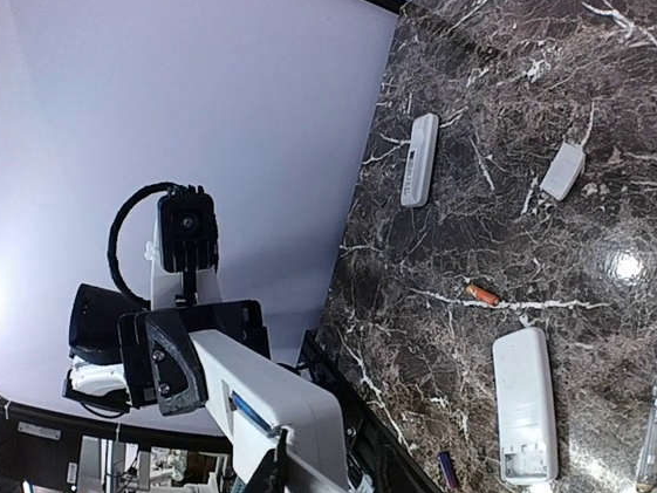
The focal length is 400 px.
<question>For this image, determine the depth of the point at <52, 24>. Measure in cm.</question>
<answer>55</answer>
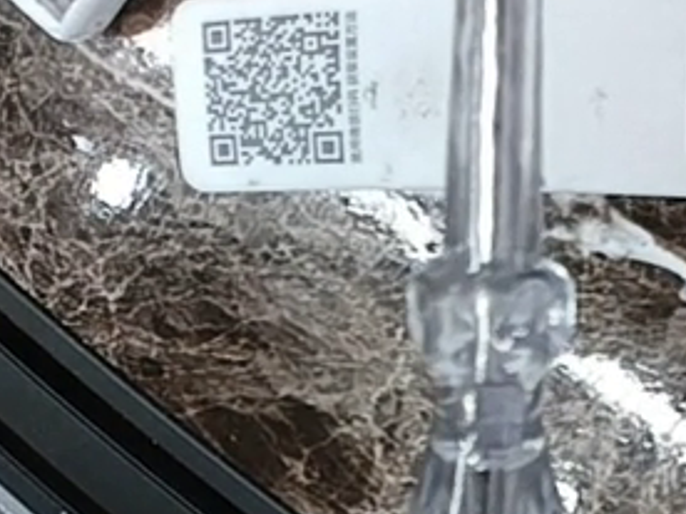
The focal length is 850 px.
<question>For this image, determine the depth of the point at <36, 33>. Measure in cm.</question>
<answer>18</answer>
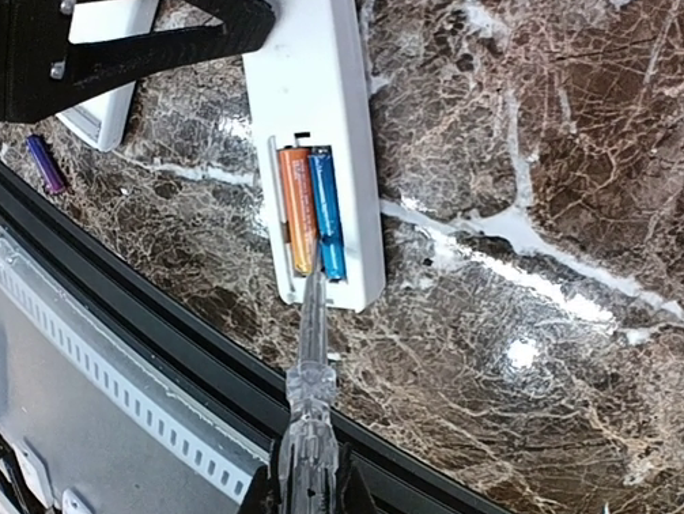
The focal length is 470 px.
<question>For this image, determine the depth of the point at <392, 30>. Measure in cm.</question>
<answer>14</answer>
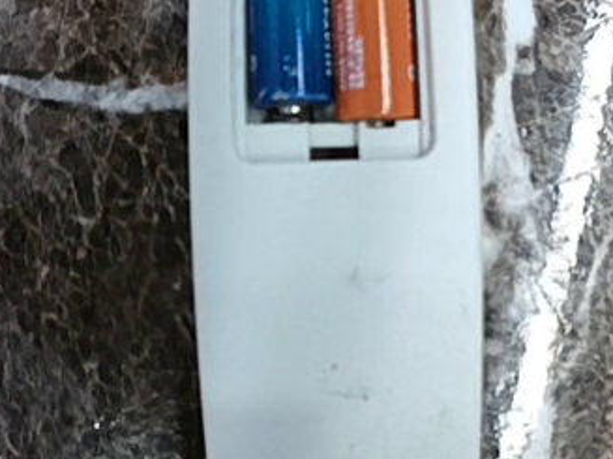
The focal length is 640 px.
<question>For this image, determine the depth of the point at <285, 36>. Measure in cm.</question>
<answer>8</answer>
